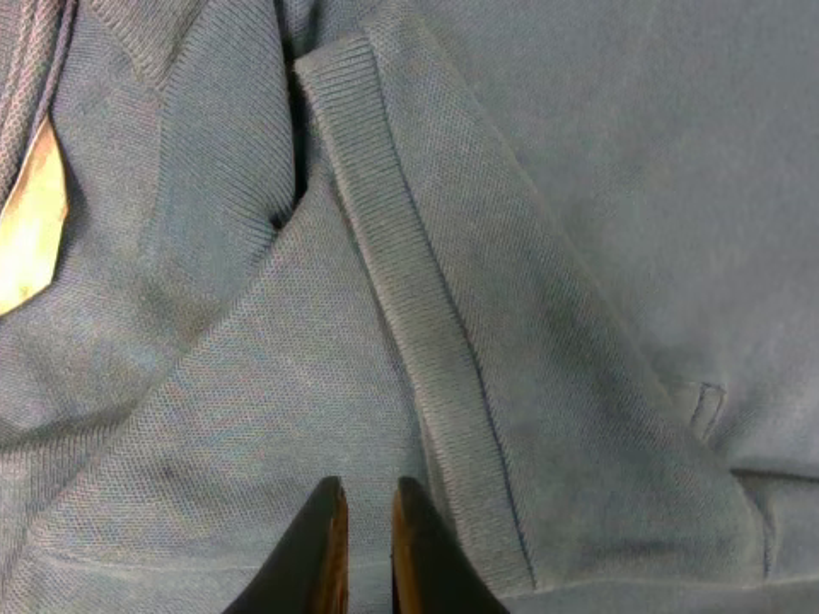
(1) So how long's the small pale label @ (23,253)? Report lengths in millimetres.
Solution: About 47 mm.
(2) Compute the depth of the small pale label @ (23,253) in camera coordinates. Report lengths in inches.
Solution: About 5.3 in.
